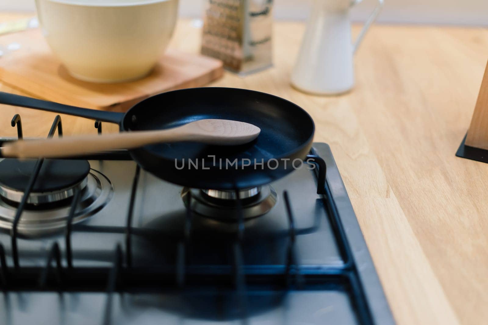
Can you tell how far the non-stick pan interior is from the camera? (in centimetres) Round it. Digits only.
79
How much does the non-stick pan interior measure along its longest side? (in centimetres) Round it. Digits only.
19
